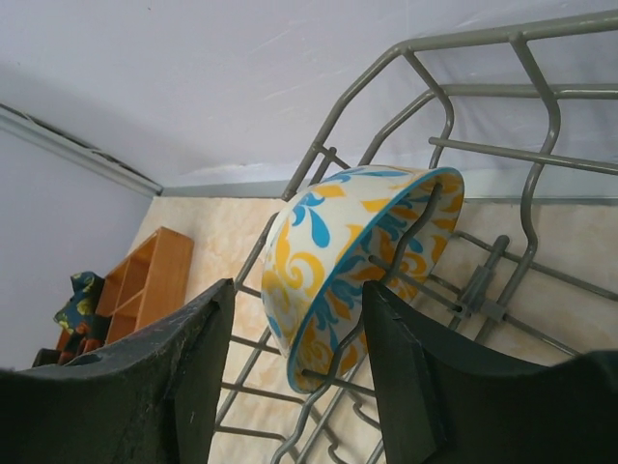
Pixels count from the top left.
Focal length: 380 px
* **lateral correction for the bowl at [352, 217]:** 2cm right
